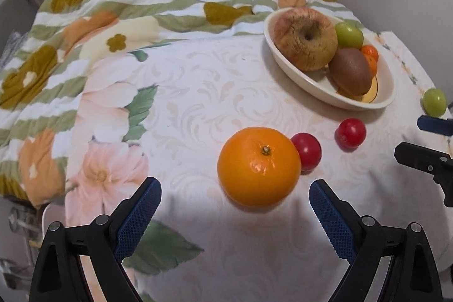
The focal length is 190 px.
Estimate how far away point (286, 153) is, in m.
0.12
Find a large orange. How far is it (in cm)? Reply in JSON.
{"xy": [259, 161], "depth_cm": 11.4}
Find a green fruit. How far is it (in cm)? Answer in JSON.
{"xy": [349, 37], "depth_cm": 20.9}
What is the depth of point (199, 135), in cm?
17.0
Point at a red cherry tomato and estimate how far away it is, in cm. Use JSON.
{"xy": [308, 146], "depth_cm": 14.6}
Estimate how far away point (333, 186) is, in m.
0.15
